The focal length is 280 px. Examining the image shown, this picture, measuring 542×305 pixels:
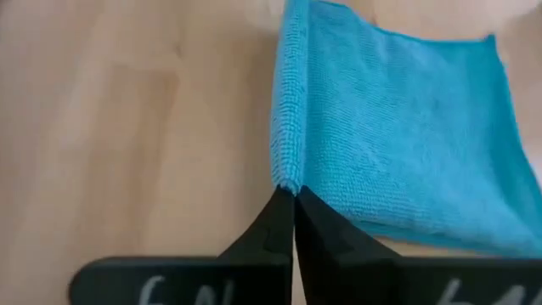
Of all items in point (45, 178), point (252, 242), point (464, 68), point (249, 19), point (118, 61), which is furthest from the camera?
point (464, 68)

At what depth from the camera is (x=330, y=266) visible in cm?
6.4

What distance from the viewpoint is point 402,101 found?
0.183m

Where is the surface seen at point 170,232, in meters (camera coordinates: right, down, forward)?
(-0.041, 0.033, 0.114)

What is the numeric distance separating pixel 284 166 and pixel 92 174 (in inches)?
3.11

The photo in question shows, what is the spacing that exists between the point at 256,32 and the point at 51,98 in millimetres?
110

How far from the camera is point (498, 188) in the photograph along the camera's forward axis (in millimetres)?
180

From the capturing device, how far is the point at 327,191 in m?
0.139

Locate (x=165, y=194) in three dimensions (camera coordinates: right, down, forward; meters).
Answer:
(-0.045, 0.018, 0.119)

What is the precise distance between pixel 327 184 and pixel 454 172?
0.094m

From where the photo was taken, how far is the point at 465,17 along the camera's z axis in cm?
24.0

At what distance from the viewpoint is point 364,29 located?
0.634 feet

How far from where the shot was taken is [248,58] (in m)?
0.158

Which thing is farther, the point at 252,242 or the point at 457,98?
the point at 457,98

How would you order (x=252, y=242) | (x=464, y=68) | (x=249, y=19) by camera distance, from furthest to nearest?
(x=464, y=68) > (x=249, y=19) > (x=252, y=242)

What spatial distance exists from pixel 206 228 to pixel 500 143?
20.8 cm

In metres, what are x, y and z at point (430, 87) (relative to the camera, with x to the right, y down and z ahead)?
(0.113, -0.046, 0.196)

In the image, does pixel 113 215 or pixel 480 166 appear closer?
pixel 113 215

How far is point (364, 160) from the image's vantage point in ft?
0.507

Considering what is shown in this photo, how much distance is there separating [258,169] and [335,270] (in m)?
0.078

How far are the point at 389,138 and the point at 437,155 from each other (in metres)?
0.036

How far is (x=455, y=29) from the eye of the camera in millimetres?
229

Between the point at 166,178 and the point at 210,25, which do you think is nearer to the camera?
the point at 166,178
